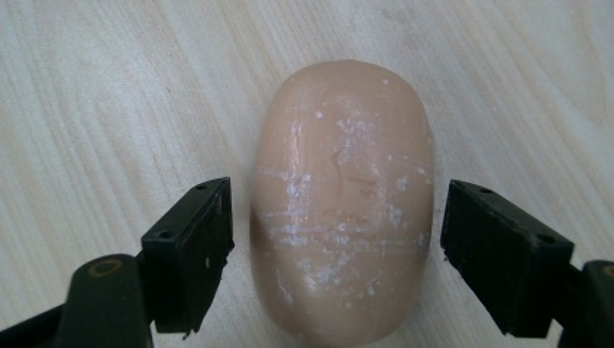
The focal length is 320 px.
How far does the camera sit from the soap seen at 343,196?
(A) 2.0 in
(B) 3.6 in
B
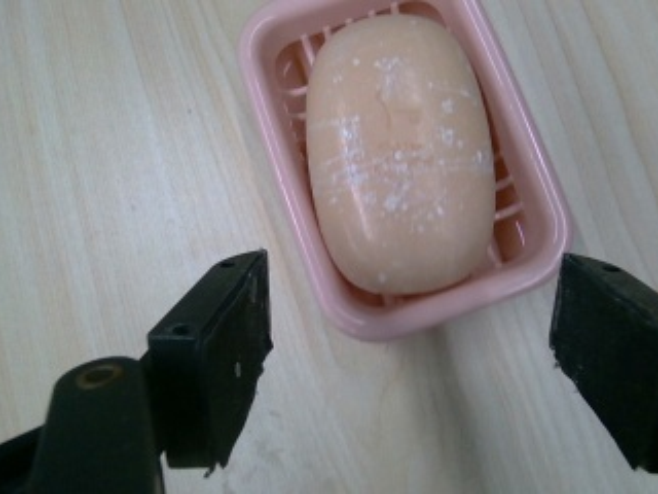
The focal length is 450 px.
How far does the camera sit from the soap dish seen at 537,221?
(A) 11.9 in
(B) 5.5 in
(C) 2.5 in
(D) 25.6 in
B
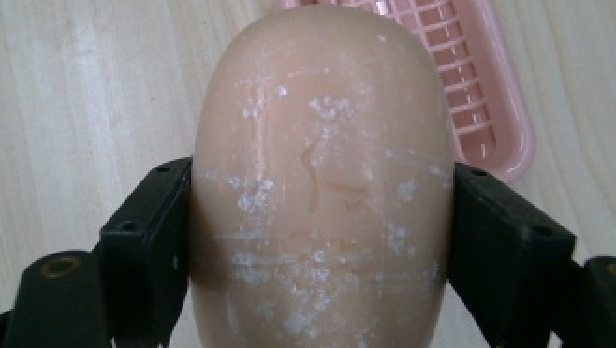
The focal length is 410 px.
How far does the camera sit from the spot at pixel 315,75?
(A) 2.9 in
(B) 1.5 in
A
